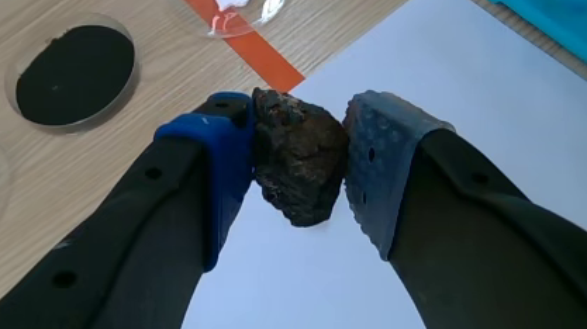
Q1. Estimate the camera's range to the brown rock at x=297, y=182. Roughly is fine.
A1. 5 inches

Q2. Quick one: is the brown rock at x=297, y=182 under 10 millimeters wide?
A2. no

